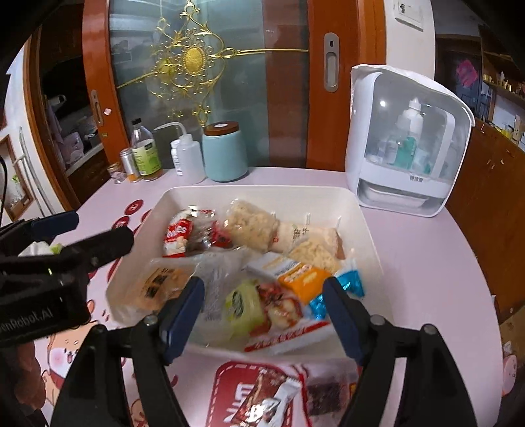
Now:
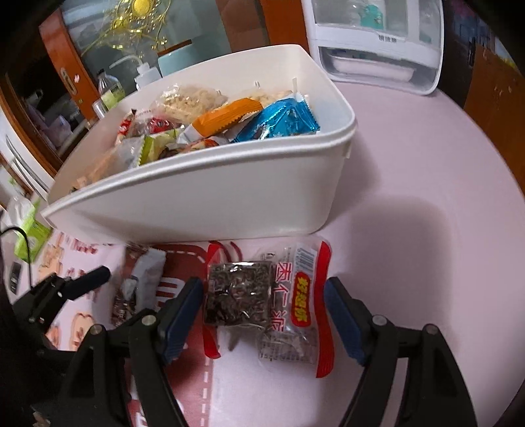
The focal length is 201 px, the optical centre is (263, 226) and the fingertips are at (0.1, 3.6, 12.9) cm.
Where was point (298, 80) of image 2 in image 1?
[342, 220]
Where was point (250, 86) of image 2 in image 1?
[302, 216]
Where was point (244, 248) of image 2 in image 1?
[309, 368]
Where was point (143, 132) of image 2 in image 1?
[203, 241]
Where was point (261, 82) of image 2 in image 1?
[311, 215]
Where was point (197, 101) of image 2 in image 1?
[260, 230]
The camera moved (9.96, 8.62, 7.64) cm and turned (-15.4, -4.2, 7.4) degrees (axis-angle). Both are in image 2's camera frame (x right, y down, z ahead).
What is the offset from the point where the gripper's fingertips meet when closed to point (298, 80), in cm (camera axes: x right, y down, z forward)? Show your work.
In image 1: (342, 220)
Lens distortion: too large to triangulate
Depth ~ 21.2 cm
Right of the camera ~ 4.7 cm
Down from the camera ~ -19.3 cm
From the fingertips = (right, down, depth) - fingertips = (4.7, -19.3, 21.2) - (0.1, 3.6, 12.9) = (4.6, -22.9, 8.3) cm
Between the fingers? no
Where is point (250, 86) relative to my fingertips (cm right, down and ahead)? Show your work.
In image 1: (302, 216)
Lens distortion: too large to triangulate
Depth ~ 23.8 cm
Right of the camera ~ -1.9 cm
Down from the camera ~ -20.1 cm
From the fingertips = (right, down, depth) - fingertips = (-1.9, -20.1, 23.8) - (0.1, 3.6, 12.9) = (-2.0, -23.7, 10.9) cm
Between the fingers? no
